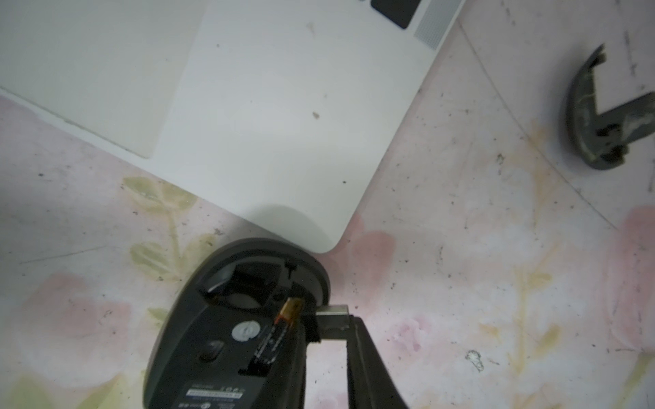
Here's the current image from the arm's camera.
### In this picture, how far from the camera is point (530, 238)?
12.5 centimeters

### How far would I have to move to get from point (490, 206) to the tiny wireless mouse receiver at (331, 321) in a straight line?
9.8 centimeters

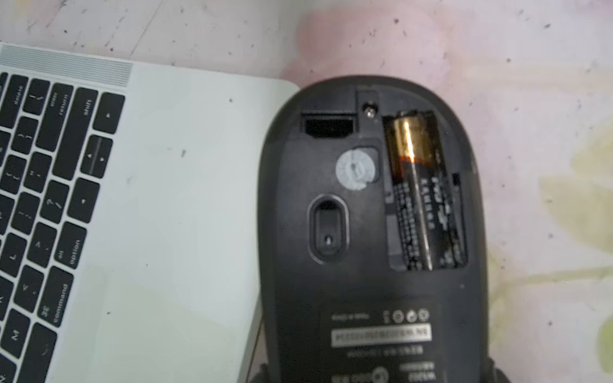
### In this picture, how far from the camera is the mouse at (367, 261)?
8.6 centimeters

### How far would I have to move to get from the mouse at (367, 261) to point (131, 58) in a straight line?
16.8 centimeters

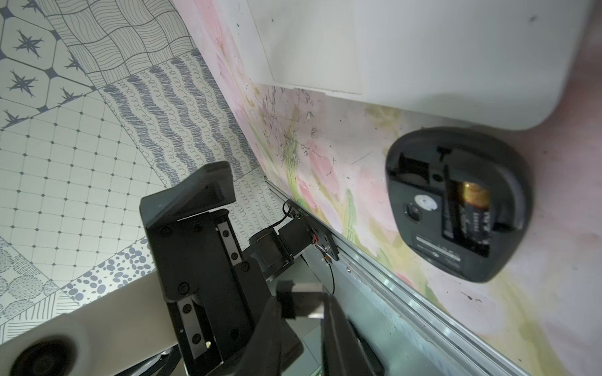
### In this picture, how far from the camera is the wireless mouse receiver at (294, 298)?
9.0 centimeters

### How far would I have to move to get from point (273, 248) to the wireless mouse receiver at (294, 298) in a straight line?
37.3 centimeters

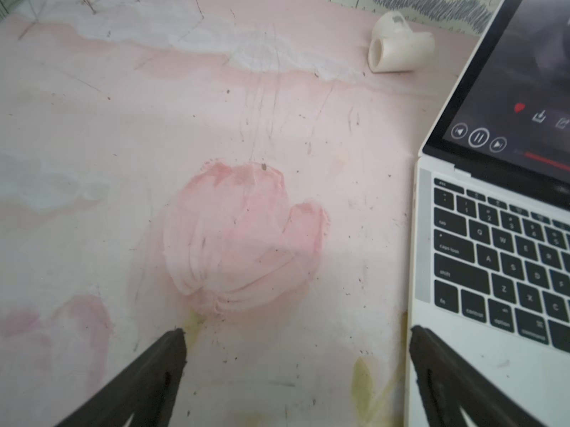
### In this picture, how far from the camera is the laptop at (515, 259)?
17.1 centimeters

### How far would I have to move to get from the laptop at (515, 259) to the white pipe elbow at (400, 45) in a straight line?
21.1 centimeters

